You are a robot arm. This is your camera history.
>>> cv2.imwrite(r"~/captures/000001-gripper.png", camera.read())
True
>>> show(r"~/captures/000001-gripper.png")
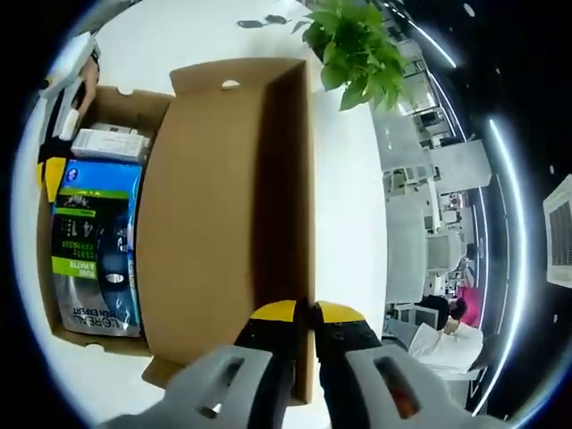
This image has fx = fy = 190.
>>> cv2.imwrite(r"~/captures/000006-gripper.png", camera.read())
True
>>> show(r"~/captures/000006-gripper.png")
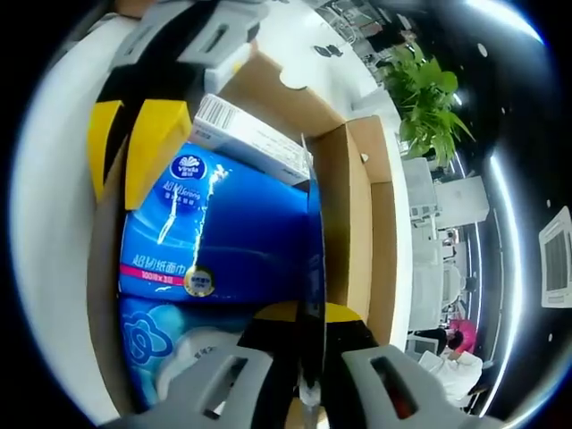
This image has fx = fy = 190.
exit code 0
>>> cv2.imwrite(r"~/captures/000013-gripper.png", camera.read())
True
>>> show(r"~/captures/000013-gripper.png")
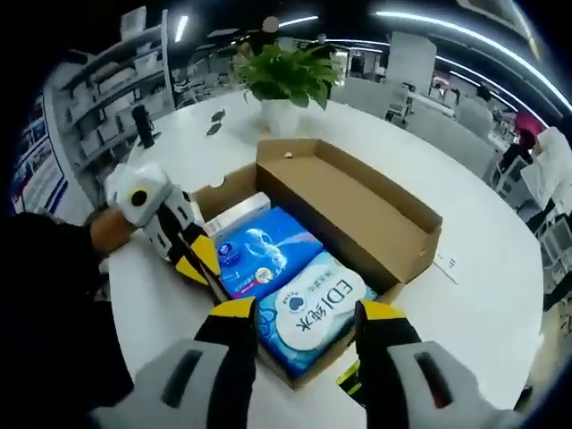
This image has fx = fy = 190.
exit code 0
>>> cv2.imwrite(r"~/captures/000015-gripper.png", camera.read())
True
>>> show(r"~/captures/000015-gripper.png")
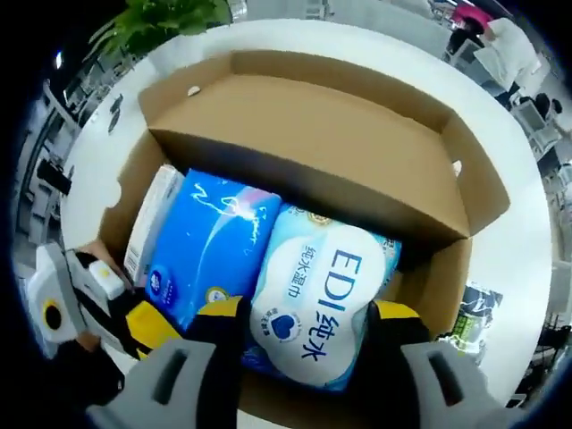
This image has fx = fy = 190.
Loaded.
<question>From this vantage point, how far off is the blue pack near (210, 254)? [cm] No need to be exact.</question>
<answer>12</answer>
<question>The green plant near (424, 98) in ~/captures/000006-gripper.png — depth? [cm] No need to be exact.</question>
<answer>33</answer>
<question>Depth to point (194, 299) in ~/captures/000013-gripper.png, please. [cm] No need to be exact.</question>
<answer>24</answer>
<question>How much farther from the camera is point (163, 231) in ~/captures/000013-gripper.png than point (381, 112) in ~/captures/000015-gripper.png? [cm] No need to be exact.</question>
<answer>3</answer>
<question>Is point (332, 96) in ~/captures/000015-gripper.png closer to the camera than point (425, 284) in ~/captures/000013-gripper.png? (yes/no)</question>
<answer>Yes.</answer>
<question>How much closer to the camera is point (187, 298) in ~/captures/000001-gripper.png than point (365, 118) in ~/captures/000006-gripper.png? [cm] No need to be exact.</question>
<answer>5</answer>
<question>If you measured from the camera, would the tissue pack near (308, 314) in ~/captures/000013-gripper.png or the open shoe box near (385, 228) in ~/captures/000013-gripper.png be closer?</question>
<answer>tissue pack</answer>
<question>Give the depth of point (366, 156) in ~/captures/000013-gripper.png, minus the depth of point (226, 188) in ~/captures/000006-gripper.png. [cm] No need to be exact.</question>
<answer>41</answer>
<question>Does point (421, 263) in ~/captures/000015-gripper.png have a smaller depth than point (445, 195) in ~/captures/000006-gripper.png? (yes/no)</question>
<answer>Yes.</answer>
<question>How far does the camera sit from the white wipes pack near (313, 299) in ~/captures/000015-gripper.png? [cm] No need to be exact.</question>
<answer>11</answer>
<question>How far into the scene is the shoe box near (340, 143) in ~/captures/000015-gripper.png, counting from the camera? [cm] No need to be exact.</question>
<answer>12</answer>
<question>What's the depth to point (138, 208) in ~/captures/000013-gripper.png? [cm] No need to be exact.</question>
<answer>17</answer>
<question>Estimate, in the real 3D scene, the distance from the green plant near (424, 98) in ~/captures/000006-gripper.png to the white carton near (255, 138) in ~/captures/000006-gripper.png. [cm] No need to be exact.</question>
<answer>48</answer>
